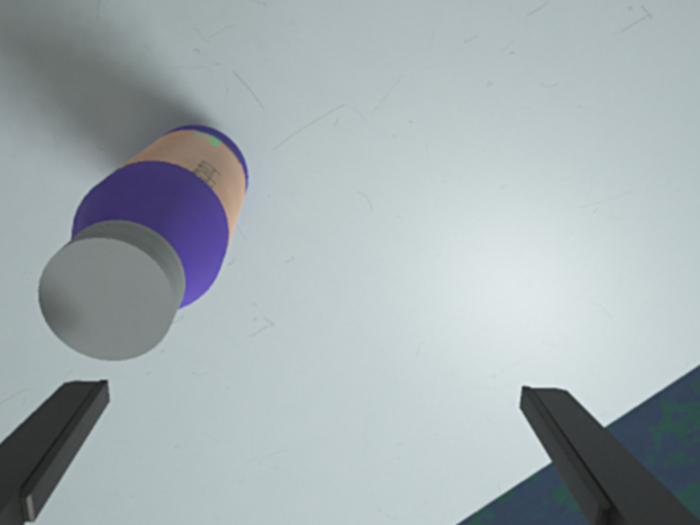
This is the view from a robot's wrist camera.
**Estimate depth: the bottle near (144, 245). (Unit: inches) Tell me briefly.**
5.0 inches or so.

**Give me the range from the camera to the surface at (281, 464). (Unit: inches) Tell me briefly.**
Close to 11.8 inches.

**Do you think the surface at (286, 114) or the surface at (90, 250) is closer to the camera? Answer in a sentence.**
The surface at (90, 250) sits closer.

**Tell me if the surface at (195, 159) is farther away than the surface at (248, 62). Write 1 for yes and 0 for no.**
0

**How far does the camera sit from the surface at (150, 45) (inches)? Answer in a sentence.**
The depth is 8.8 inches.

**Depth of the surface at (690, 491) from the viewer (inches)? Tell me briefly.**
57.3 inches.

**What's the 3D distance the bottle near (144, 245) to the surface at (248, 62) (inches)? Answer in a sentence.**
That's roughly 5.0 inches.

